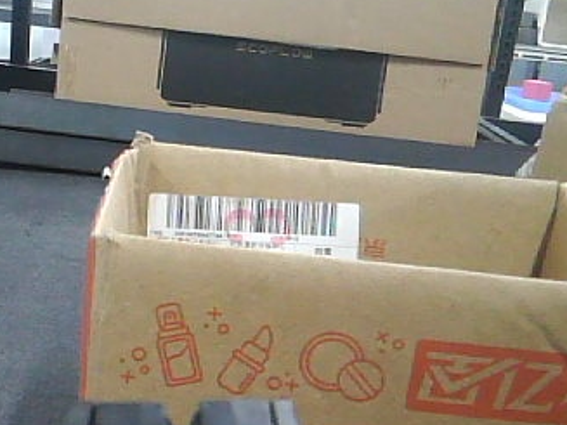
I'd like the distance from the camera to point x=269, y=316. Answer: about 10.2 in
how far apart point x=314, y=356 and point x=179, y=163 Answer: about 6.1 in
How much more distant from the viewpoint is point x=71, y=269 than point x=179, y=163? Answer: about 10.3 in
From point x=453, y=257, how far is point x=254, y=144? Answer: about 21.5 in
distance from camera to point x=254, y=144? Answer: about 37.0 in
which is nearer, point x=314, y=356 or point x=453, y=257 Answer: point x=314, y=356
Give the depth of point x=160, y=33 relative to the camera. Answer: about 35.7 in
